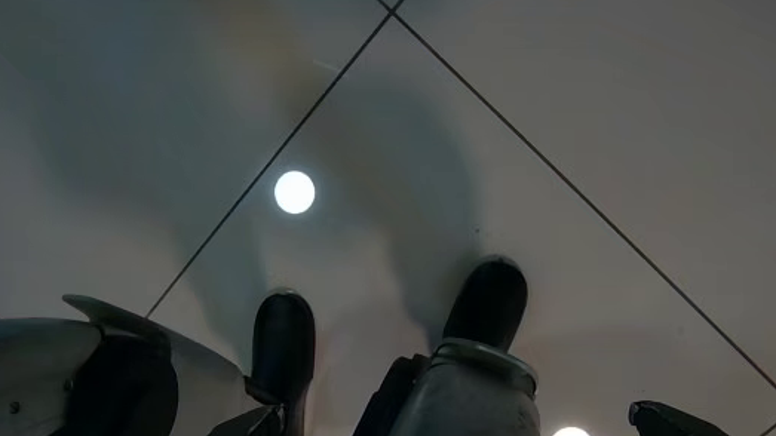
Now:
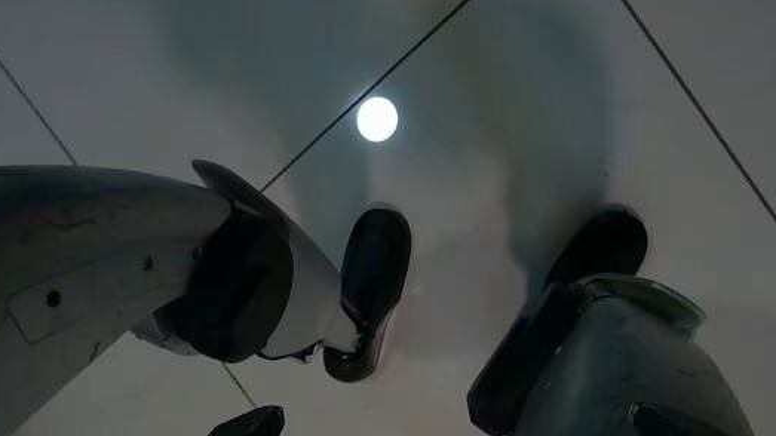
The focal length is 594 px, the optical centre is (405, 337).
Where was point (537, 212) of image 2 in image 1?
[424, 274]
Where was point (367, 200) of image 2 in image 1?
[266, 288]
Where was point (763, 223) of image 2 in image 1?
[623, 251]
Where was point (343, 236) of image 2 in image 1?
[248, 325]
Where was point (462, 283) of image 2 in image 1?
[368, 350]
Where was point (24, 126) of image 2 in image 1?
out of view
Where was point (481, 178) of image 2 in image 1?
[367, 251]
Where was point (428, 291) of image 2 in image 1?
[338, 362]
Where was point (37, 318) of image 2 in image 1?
out of view
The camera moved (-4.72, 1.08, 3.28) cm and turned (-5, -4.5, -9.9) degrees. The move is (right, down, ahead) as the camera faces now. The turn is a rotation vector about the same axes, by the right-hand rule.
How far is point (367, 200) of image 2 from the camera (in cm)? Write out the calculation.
Same point in image 1: (266, 288)
Lens distortion: small
With the camera's turn undone = (266, 288) rotated by (5, 4.5, 9.9) degrees = (328, 217)
Shift in x = 328 − 367 = -39 px
Pixels from centre = 328 − 405 = -77 px
Depth = (focal length × move right − pixels from centre × move ahead) ÷ shift = (594 × (-4.72) − (-77) × 3.28) ÷ (-39) = (-2803.68 − (-252.56)) ÷ (-39) = -2551.12 ÷ (-39) = 65.4 cm
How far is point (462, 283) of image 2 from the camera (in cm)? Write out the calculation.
Same point in image 1: (368, 350)
Lens distortion: small
With the camera's turn undone = (368, 350) rotated by (5, 4.5, 9.9) degrees = (417, 296)
Shift in x = 417 − 462 = -45 px
Pixels from centre = 417 − 405 = 12 px
Depth = (focal length × move right − pixels from centre × move ahead) ÷ shift = (594 × (-4.72) − 12 × 3.28) ÷ (-45) = (-2803.68 − 39.36) ÷ (-45) = -2843.04 ÷ (-45) = 63.2 cm
